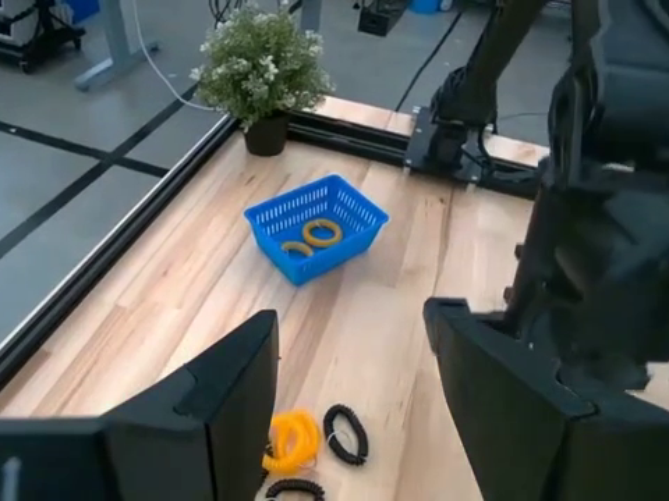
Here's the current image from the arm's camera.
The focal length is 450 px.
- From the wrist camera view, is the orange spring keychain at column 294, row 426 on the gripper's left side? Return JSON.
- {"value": true}
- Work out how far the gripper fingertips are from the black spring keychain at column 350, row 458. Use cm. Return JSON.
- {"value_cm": 35}
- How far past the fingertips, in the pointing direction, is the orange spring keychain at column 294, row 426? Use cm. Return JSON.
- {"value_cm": 25}
